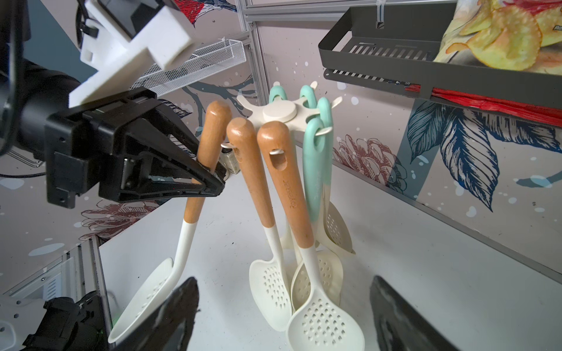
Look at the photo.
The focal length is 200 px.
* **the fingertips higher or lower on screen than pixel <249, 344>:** higher
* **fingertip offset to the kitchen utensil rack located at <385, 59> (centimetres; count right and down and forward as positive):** [15.1, -9.9, 27.2]
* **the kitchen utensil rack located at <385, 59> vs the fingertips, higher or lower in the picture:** higher
